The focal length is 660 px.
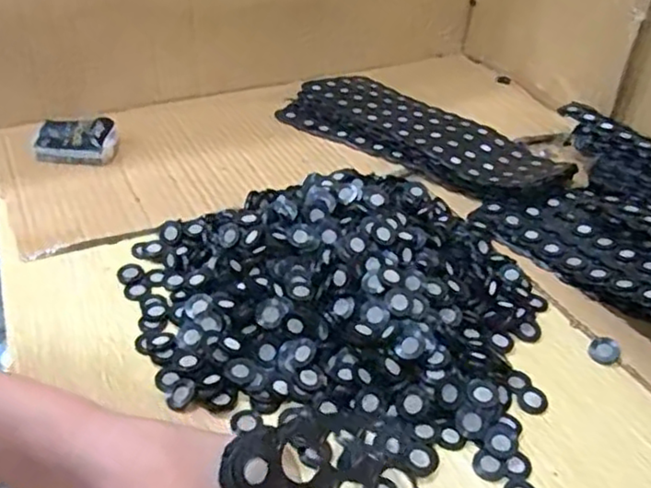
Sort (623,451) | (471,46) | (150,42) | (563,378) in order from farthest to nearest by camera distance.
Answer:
(471,46) > (150,42) > (563,378) > (623,451)

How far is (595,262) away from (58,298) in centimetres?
39.3

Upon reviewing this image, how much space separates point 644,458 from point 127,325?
0.33 meters

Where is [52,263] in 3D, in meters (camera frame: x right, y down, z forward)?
(-0.202, 0.015, 0.487)

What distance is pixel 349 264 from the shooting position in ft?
1.46

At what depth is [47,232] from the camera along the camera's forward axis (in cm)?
51.1

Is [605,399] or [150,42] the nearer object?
[605,399]

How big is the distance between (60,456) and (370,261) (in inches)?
9.20

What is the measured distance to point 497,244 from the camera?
0.53 m

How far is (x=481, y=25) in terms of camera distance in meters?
0.84

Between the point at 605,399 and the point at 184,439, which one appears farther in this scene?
the point at 605,399

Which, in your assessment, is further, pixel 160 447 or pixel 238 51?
pixel 238 51

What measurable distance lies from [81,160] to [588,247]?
0.44 m

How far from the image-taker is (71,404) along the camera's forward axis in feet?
0.93

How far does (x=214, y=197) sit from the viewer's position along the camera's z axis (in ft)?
1.86

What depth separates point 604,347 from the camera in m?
0.44

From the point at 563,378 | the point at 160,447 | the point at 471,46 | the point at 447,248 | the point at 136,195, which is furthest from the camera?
the point at 471,46

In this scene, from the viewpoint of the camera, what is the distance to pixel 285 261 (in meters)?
0.45

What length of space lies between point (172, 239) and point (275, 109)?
10.40 inches

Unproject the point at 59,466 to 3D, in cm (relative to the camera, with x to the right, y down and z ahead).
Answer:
(-10.8, 9.0, 27.0)

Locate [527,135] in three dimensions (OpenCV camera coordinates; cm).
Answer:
(21.1, -11.3, 68.1)

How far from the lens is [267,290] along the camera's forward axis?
1.431 ft

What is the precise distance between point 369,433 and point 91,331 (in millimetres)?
193
